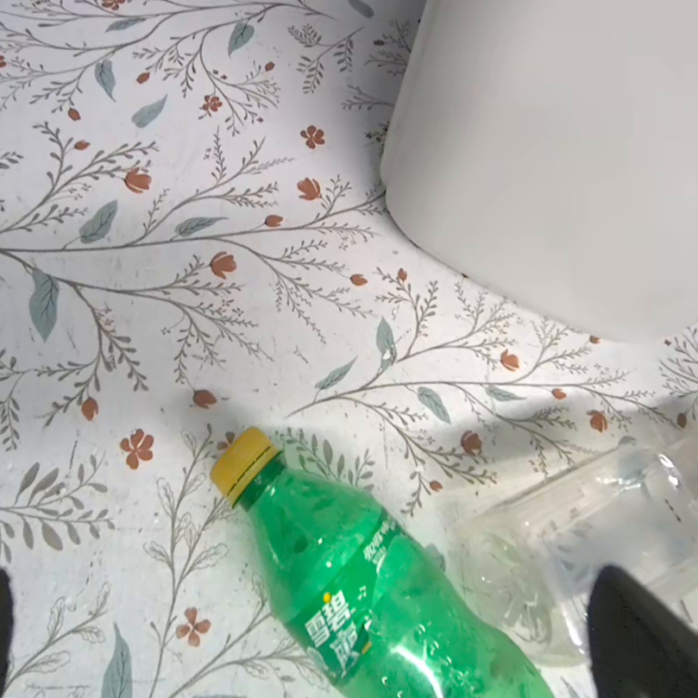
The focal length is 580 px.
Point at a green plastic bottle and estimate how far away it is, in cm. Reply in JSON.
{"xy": [437, 675], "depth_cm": 21.4}
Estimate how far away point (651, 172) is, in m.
0.22
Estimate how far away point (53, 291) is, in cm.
31.8
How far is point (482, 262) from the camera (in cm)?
32.4
